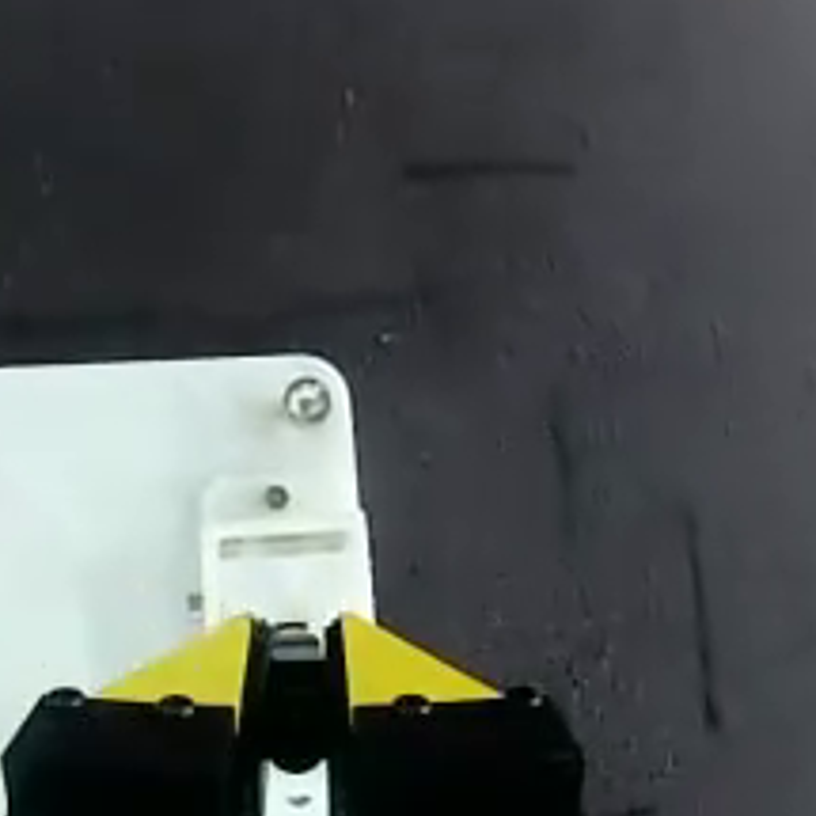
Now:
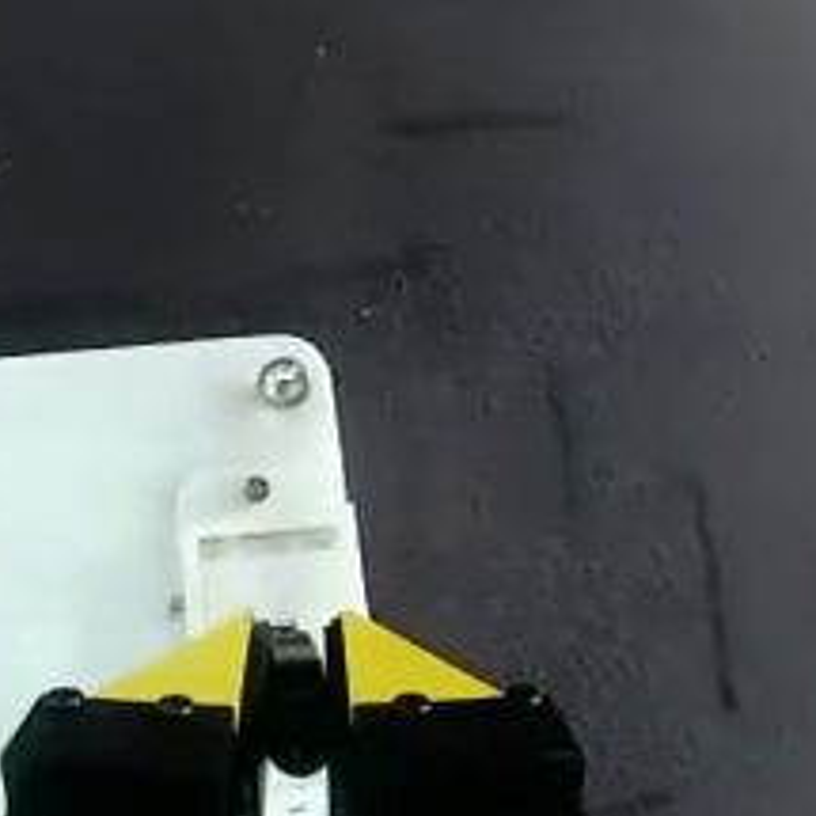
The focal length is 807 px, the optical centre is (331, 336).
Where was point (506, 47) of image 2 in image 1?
[522, 93]
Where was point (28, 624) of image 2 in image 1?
[54, 614]
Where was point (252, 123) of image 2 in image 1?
[281, 157]
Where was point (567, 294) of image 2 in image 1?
[571, 327]
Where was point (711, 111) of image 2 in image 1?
[715, 159]
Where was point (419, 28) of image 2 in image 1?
[440, 73]
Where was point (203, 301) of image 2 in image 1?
[229, 322]
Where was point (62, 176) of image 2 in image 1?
[101, 199]
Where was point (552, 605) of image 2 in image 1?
[548, 620]
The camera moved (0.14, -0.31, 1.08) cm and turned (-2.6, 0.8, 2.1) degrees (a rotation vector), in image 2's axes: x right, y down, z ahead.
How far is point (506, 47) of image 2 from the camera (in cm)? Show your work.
In image 1: (522, 93)
Lens distortion: too large to triangulate
Depth by eye ≈ 18.5 cm
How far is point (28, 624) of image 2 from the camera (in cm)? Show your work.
In image 1: (54, 614)
Lens distortion: too large to triangulate
Depth by eye ≈ 13.4 cm
